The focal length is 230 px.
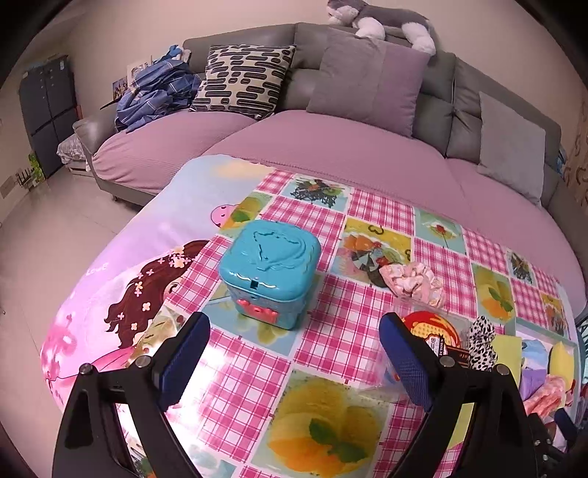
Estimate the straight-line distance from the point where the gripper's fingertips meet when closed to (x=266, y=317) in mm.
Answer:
101

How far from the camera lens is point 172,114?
31.07 inches

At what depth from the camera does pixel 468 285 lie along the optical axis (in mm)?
280

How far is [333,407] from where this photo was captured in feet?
0.606

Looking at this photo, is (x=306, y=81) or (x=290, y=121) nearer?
(x=290, y=121)

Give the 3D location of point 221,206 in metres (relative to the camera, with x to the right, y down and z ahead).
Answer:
(-0.122, -0.079, 0.363)

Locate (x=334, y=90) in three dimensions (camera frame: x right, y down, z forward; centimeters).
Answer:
(15.5, -59.9, 66.5)

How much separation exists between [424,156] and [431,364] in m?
0.749

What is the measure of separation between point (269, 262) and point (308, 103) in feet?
2.887

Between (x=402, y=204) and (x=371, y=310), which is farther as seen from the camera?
(x=402, y=204)

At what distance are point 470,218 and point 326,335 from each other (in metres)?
0.476

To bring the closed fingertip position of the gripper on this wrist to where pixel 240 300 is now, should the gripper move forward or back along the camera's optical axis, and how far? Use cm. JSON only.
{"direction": "forward", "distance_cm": 7.7}

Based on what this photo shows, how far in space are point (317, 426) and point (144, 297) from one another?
25.4cm

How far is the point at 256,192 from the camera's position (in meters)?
0.390

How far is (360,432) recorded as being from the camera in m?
0.165

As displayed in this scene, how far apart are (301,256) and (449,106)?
1032 mm

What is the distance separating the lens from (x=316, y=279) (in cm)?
28.4

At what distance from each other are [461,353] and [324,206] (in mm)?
303

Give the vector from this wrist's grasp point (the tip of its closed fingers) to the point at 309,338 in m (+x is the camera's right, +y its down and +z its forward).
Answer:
(0.019, 0.058, 0.103)

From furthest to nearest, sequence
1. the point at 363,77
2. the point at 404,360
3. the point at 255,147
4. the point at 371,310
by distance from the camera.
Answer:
1. the point at 363,77
2. the point at 255,147
3. the point at 371,310
4. the point at 404,360

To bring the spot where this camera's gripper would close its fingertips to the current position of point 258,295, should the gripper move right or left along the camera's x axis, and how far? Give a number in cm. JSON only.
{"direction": "left", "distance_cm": 2.8}

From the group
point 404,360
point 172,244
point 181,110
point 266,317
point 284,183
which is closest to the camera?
point 404,360

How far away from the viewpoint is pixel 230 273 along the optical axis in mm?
185

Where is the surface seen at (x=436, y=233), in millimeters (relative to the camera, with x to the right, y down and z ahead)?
(261, -35, 349)

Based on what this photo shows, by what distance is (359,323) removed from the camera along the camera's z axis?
9.70 inches

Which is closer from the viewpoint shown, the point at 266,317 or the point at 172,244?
the point at 266,317

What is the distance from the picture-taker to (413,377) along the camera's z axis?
0.072 metres
